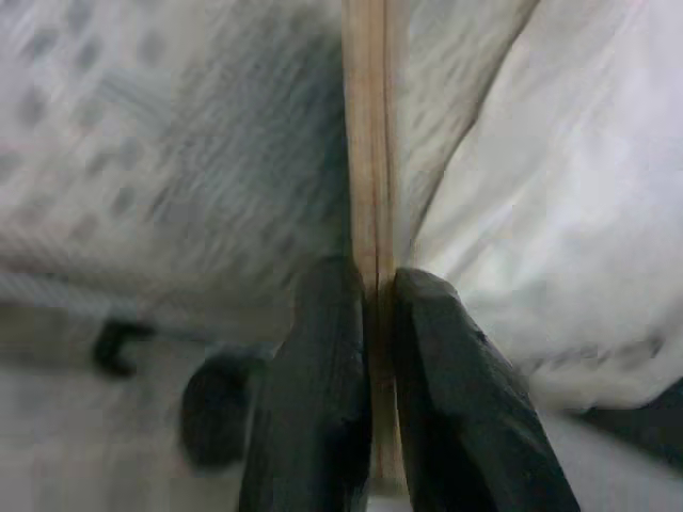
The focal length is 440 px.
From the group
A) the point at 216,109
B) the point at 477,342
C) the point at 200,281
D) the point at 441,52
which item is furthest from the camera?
the point at 441,52

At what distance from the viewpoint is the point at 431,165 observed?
0.28 metres

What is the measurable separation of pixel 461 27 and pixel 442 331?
0.833ft

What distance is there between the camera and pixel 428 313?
0.07m

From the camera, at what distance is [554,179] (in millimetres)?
305

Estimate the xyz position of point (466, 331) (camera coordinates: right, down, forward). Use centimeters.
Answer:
(1.9, 1.2, 6.9)

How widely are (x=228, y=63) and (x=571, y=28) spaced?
0.23 meters

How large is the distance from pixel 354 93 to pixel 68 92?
104mm

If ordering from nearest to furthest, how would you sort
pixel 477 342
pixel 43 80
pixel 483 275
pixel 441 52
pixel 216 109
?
1. pixel 477 342
2. pixel 43 80
3. pixel 216 109
4. pixel 441 52
5. pixel 483 275

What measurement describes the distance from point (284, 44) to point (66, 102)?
0.08 meters

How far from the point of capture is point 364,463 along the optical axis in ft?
0.21

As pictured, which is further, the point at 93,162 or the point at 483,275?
the point at 483,275

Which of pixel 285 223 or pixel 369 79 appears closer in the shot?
pixel 369 79

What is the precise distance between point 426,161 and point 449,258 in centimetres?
7.4

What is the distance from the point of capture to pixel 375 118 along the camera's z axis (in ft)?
0.28

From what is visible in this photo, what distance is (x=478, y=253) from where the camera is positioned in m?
0.32

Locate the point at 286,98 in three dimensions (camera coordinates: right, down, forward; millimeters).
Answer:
(-25, -67, 185)

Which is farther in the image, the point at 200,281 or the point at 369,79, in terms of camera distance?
the point at 200,281

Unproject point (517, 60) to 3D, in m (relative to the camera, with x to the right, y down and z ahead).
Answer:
(0.114, -0.131, 0.288)

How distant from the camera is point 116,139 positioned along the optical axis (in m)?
0.15

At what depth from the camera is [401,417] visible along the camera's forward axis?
7.7 cm

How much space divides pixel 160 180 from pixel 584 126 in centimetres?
27.3

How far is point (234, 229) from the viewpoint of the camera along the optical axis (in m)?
0.19
